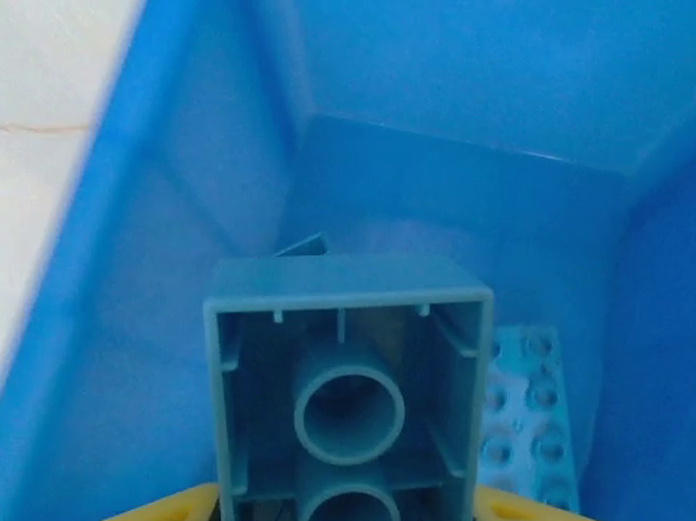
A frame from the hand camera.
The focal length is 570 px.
Input: Toward which side of the photo does the pale studded plate @ (528, 420) have to be moved to sit in line with the gripper?
Output: left
Input: If the pale studded plate @ (528, 420) stays put, which way does the light blue brick @ (346, 433) go to reach it, right or left?
Output: right
Input: To get the pale studded plate @ (528, 420) over to the light blue brick @ (346, 433), would it have to move closer to the camera or farther from the camera?
Output: closer
